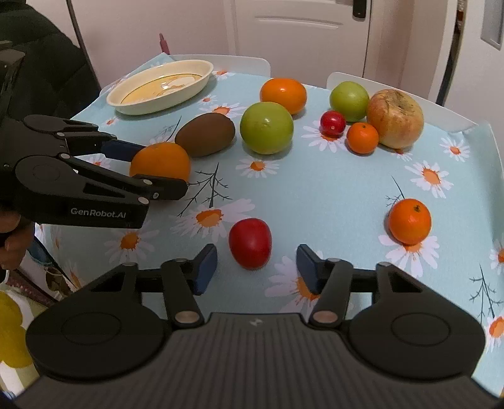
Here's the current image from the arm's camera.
More than 50 millimeters wide: is that true of the red plum-like fruit seen at (x=250, y=243)? Yes or no?
no
Based on this photo, what's the distance between the red plum-like fruit seen at (x=250, y=243) and the daisy-print bench seen at (x=331, y=195)? [mm] Number only.
95
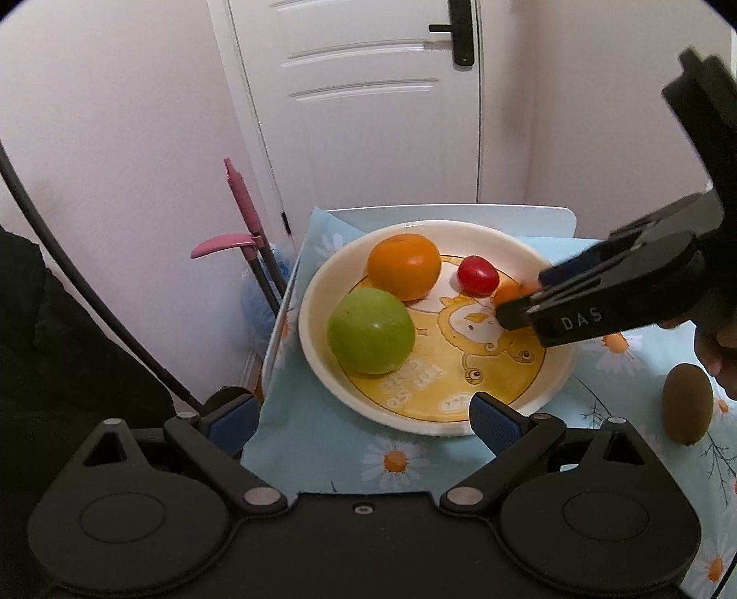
Based on this photo, what's the distance between the cream plate seen at (x=322, y=341) and the pink-handled broom seen at (x=241, y=207)? [mm] Number only.
286
